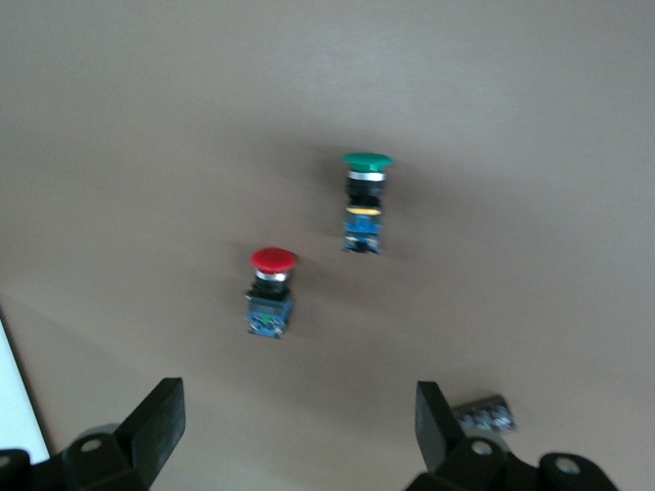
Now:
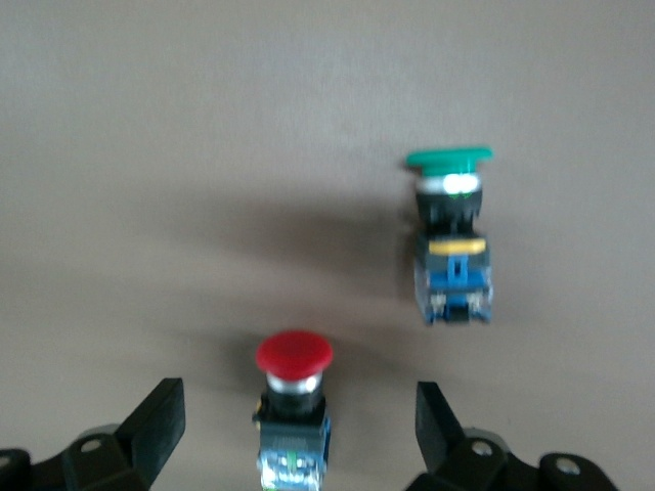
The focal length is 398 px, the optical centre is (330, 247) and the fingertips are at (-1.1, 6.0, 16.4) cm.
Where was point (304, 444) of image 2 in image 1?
[274, 311]
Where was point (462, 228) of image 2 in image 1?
[368, 200]
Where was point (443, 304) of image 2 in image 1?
[353, 240]
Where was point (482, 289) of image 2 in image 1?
[374, 235]
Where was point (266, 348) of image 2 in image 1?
[256, 255]
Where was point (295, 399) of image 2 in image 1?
[270, 285]
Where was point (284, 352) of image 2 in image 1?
[266, 258]
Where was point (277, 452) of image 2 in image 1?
[258, 314]
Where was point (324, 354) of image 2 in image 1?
[289, 261]
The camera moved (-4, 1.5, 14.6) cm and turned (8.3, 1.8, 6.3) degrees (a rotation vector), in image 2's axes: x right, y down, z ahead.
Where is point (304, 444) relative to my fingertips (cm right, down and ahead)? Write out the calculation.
Match in image 1: (274, 311)
Lens distortion: small
Without the rotation = (274, 311) rotated by (-8.3, -1.8, -6.3) degrees = (270, 379)
Shift in y = 379 − 444 = -65 px
Pixels from centre = 379 − 247 = 132 px
Depth = (focal length × move down − pixels from centre × move ahead) ÷ shift = (398 × 1.5 − 132 × 14.6) ÷ (-65) = (597 − 1927.2) ÷ (-65) = -1330.2 ÷ (-65) = 20.5 cm
Right of the camera ≈ -1.4 cm
Down from the camera ≈ 10.3 cm
Offset = (right, down, depth) − fingertips = (-1.4, 10.3, 20.5) − (-1.1, 6.0, 16.4) = (-0.3, 4.3, 4.1) cm
Is that point where the fingertips would close? no
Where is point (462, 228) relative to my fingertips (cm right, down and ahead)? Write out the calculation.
Match in image 1: (368, 200)
Lens distortion: small
Without the rotation = (368, 200) rotated by (-8.3, -1.8, -6.3) degrees = (353, 255)
Shift in x = 353 − 462 = -109 px
Pixels from centre = 353 − 330 = 23 px
Depth = (focal length × move right − pixels from centre × move ahead) ÷ shift = (398 × (-4) − 23 × 14.6) ÷ (-109) = (-1592 − 335.8) ÷ (-109) = -1927.8 ÷ (-109) = 17.7 cm
Right of the camera = (x − centre x) × depth ÷ focal length = (462 − 330) × 17.7 ÷ 398 = 5.9 cm
Down from the camera = (y − centre y) × depth ÷ focal length = (228 − 247) × 17.7 ÷ 398 = -0.8 cm
Offset = (right, down, depth) − fingertips = (5.9, -0.8, 17.7) − (-1.1, 6.0, 16.4) = (7.0, -6.8, 1.3) cm
Is that point where the fingertips would close? no
